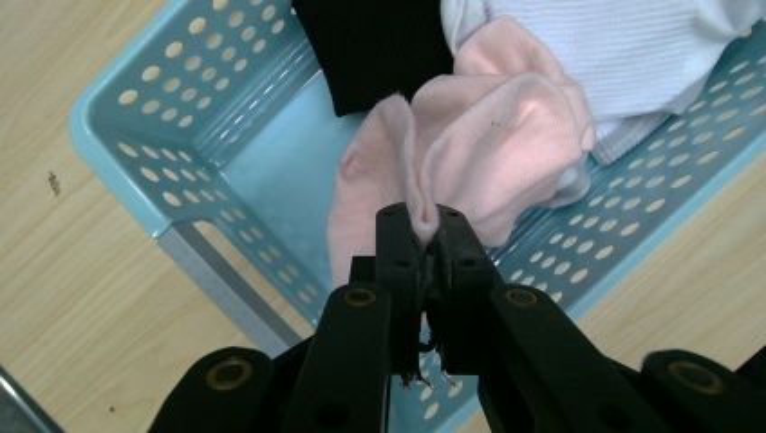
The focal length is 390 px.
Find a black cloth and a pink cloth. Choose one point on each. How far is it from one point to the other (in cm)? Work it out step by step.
Black cloth: pixel (378, 49), depth ~ 21.1 cm
Pink cloth: pixel (486, 154), depth ~ 14.3 cm
Difference in the image plane ~ 7.9 cm
Depth difference = 21.1 - 14.3 = 6.8 cm
Total distance = sqrt(difference in the image plane**2 + depth difference**2) = sqrt(7.9**2 + 6.8**2) = 10.4 cm
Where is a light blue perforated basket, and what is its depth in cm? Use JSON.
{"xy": [226, 163], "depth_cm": 24.4}
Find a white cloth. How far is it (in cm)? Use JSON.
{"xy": [622, 55], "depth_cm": 20.3}
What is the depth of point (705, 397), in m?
0.053
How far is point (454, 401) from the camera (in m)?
0.172
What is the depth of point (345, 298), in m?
0.074
